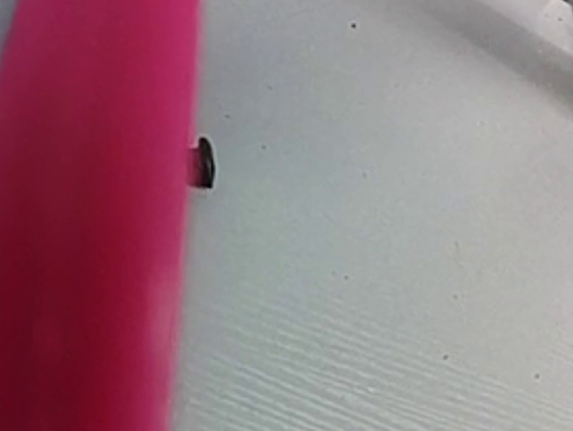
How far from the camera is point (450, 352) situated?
1.302ft

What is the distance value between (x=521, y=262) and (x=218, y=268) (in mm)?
219

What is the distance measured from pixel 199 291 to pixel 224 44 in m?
0.171

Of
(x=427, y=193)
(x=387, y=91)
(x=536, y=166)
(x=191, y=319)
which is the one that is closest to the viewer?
(x=191, y=319)

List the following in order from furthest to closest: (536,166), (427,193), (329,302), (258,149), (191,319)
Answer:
(536,166)
(427,193)
(258,149)
(329,302)
(191,319)

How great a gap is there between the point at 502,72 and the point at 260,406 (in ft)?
1.199

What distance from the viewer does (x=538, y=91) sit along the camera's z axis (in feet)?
1.891

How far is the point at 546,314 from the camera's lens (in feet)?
1.472

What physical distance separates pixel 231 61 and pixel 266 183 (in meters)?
0.087

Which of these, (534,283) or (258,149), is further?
(534,283)

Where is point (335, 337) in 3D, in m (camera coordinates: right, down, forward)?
(0.026, 0.063, 0.368)

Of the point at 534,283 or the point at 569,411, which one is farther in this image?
the point at 534,283

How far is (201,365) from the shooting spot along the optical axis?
1.075 feet

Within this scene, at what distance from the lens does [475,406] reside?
1.270 ft

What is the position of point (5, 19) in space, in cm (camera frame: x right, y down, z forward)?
(-15.8, -11.4, 37.5)

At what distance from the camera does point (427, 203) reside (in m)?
0.446

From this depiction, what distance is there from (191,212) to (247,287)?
0.160 ft

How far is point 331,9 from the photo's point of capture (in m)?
0.504

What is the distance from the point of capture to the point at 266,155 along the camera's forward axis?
407mm

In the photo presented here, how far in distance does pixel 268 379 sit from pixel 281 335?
0.025 m

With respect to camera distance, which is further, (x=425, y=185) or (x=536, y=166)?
(x=536, y=166)

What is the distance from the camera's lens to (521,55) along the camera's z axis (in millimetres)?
592

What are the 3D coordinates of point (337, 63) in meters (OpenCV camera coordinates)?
(0.036, -0.101, 0.474)
